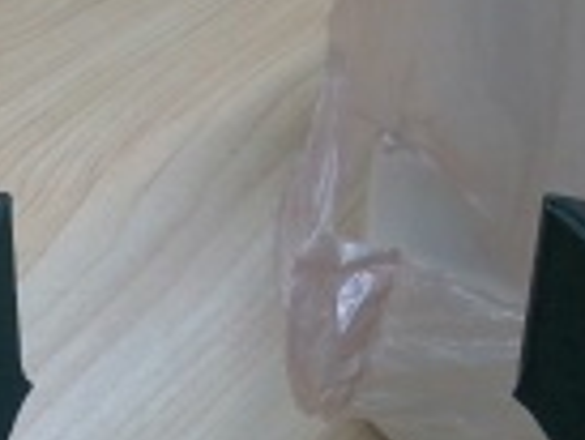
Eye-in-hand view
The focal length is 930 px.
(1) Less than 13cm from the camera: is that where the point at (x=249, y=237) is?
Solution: no
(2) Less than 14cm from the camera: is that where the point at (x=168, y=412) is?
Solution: no
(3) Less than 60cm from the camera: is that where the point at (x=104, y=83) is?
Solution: yes
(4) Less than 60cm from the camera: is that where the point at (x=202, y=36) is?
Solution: yes
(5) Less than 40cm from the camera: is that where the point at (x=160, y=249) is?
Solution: yes
